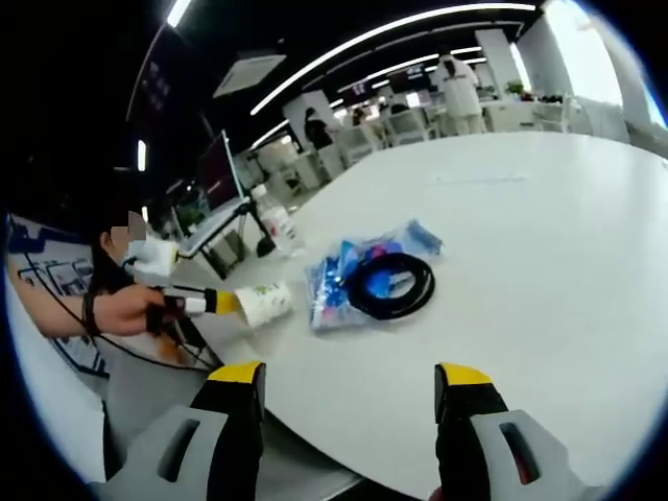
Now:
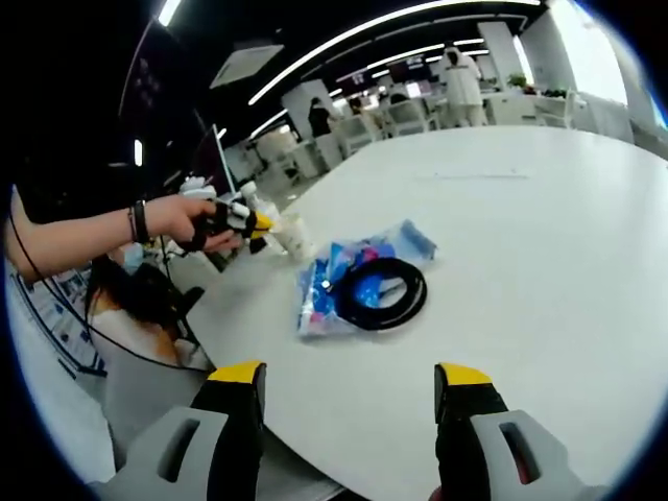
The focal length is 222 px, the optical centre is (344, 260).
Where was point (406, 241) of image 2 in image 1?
[413, 239]
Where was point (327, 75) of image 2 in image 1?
[328, 86]
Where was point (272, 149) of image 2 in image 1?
[274, 160]
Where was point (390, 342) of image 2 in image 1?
[401, 332]
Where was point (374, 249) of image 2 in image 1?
[382, 247]
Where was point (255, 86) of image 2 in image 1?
[257, 96]
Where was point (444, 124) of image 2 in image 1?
[443, 133]
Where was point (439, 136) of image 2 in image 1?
[440, 143]
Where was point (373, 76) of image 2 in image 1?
[373, 87]
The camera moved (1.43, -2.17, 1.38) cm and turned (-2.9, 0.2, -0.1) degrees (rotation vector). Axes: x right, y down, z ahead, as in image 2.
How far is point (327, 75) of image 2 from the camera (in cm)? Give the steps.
Match in image 1: (328, 86)
Lens distortion: too large to triangulate
Depth ≈ 305.7 cm
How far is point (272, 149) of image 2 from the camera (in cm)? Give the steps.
Match in image 1: (274, 160)
Lens distortion: too large to triangulate
Depth ≈ 416.8 cm
